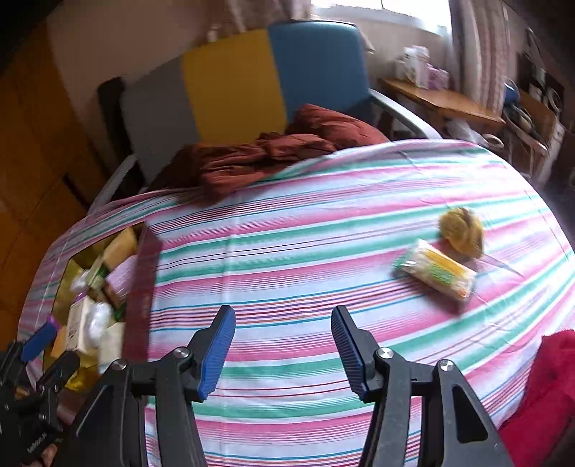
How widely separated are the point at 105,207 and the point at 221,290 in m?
0.572

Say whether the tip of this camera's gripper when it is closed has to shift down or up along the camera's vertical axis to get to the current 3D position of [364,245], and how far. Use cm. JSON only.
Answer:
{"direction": "up", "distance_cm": 4.4}

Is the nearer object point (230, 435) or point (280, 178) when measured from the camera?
point (230, 435)

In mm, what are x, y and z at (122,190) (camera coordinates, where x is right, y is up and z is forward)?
(-795, 302, 857)

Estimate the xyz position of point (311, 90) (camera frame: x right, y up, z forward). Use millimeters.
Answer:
(116, 641, 708)

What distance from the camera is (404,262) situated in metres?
0.240

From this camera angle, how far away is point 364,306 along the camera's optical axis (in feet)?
0.750

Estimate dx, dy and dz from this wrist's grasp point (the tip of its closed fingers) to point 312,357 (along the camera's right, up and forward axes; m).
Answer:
(0.029, -0.072, 0.075)

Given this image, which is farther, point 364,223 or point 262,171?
point 262,171

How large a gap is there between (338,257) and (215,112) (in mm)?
833

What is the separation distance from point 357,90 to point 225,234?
840mm

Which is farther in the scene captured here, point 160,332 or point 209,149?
point 209,149

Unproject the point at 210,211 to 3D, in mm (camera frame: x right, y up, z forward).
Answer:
(-127, 69, 370)

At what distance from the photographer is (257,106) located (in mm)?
748

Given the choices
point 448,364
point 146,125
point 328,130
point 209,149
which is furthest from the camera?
point 146,125

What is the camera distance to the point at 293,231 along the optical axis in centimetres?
31.1

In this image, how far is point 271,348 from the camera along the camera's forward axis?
0.216m

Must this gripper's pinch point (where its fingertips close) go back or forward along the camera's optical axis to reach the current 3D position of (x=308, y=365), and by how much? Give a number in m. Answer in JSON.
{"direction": "forward", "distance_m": 0.071}

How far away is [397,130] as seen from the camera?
1.079m

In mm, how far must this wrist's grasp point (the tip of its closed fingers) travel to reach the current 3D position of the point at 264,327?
116

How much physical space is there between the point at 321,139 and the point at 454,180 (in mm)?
282

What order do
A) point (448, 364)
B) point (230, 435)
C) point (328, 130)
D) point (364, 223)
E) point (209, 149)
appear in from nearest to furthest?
point (448, 364) → point (230, 435) → point (364, 223) → point (209, 149) → point (328, 130)

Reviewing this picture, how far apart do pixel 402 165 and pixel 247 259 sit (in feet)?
1.131

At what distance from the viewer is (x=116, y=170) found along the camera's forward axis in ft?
2.531

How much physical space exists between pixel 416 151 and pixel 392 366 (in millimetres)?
489

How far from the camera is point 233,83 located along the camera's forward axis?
26.79 inches

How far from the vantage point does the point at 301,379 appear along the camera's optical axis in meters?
0.192
